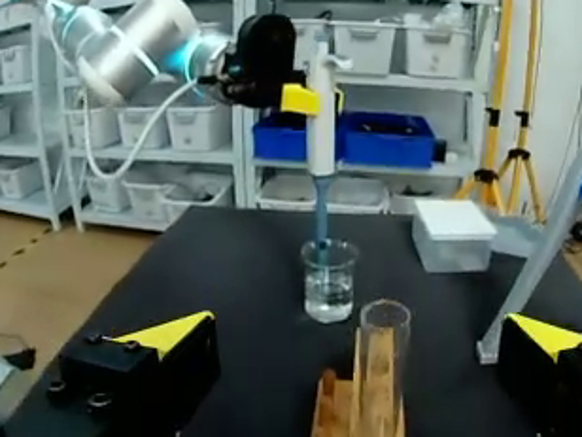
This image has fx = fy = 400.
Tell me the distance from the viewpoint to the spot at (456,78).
Roughly 159.4 centimetres.
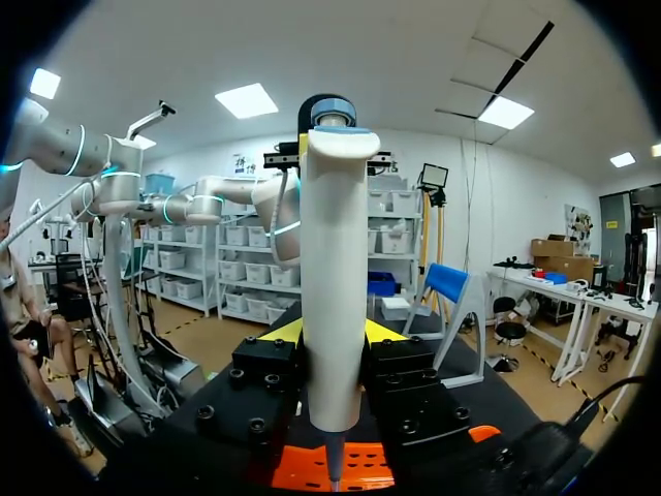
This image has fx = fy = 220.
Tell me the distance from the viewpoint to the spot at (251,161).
Roughly 291.9 centimetres.
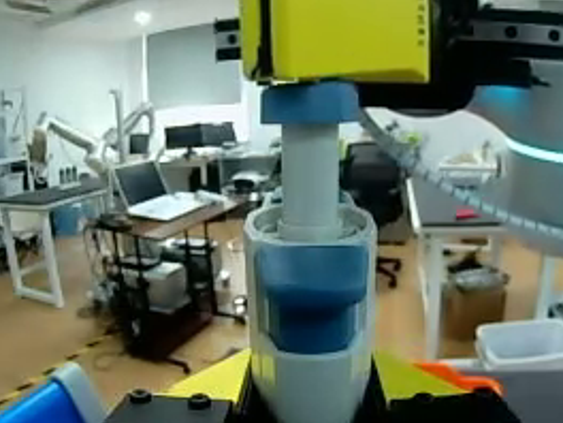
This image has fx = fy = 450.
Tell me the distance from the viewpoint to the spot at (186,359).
Roughly 222.8 centimetres.
